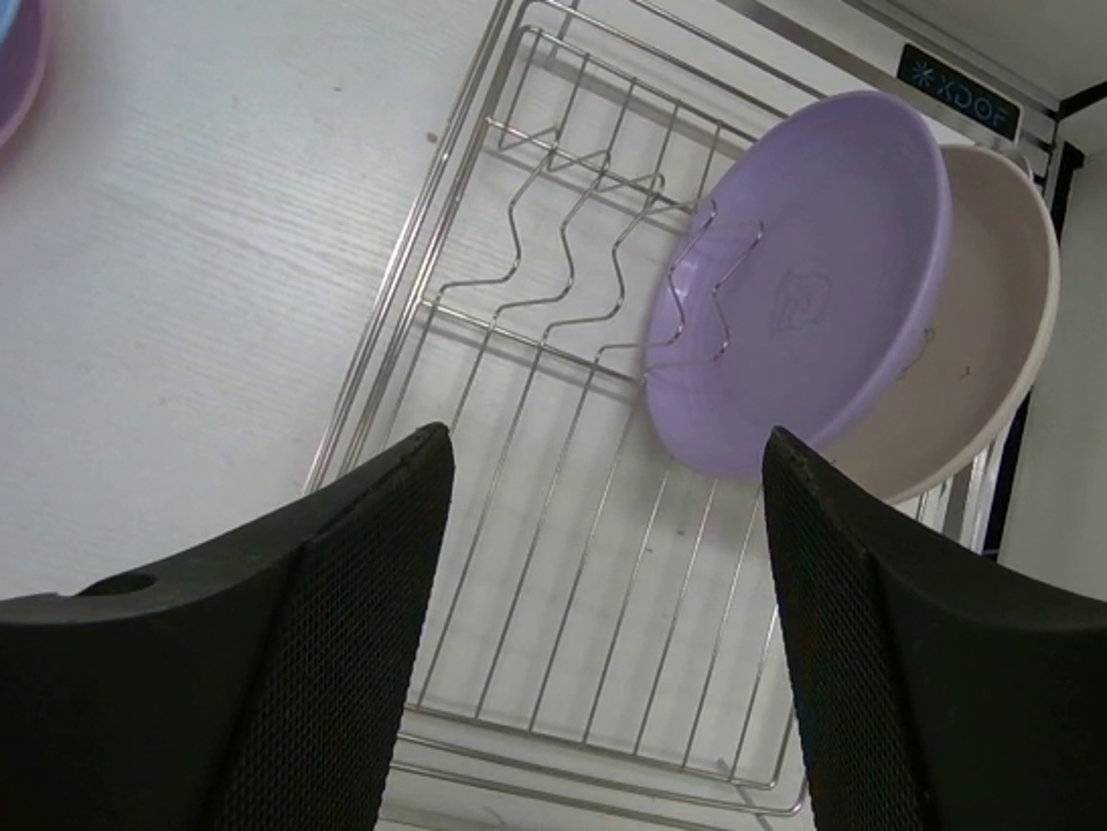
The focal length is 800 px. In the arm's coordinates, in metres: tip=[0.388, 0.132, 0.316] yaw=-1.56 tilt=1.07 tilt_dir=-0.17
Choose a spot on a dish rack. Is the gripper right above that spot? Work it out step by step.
Dish rack: at (578, 525)
Spot straight below the gripper: (450, 464)
Offset right in the picture ~ 0.073 m
Offset up in the picture ~ -0.034 m
Picture right, in the arm's axes = (cos(yaw), sin(yaw)) = (cos(-1.56), sin(-1.56)) = (0.011, -1.000)
Picture up, in the arm's axes = (-sin(yaw), cos(yaw)) = (1.000, 0.011)
Move = offset right * picture right + offset up * picture up = 0.073 * (0.011, -1.000) + (-0.034) * (1.000, 0.011) = (-0.033, -0.073) m
Target = tip + move = (0.388, 0.132) + (-0.033, -0.073) = (0.355, 0.059) m
Distance to move = sqrt((-0.033)**2 + (-0.073)**2) = 0.080 m
Lined up (within 0.02 m)? 0.080 >= 0.02, so no
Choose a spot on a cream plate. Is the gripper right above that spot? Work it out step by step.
Cream plate: at (996, 315)
Spot straight below the gripper: (450, 464)
Offset right in the picture ~ 0.221 m
Offset up in the picture ~ 0.068 m
Picture right, in the arm's axes = (cos(yaw), sin(yaw)) = (cos(-1.56), sin(-1.56)) = (0.011, -1.000)
Picture up, in the arm's axes = (-sin(yaw), cos(yaw)) = (1.000, 0.011)
Move = offset right * picture right + offset up * picture up = 0.221 * (0.011, -1.000) + 0.068 * (1.000, 0.011) = (0.070, -0.220) m
Target = tip + move = (0.388, 0.132) + (0.070, -0.220) = (0.458, -0.088) m
Distance to move = sqrt(0.070**2 + (-0.220)**2) = 0.231 m
Lined up (within 0.02 m)? 0.231 >= 0.02, so no
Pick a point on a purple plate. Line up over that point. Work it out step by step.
Purple plate: at (799, 274)
Spot straight below the gripper: (450, 464)
Offset right in the picture ~ 0.153 m
Offset up in the picture ~ 0.094 m
Picture right, in the arm's axes = (cos(yaw), sin(yaw)) = (cos(-1.56), sin(-1.56)) = (0.011, -1.000)
Picture up, in the arm's axes = (-sin(yaw), cos(yaw)) = (1.000, 0.011)
Move = offset right * picture right + offset up * picture up = 0.153 * (0.011, -1.000) + 0.094 * (1.000, 0.011) = (0.096, -0.152) m
Target = tip + move = (0.388, 0.132) + (0.096, -0.152) = (0.484, -0.020) m
Distance to move = sqrt(0.096**2 + (-0.152)**2) = 0.180 m
Lined up already (within 0.02 m)? 0.180 >= 0.02, so no
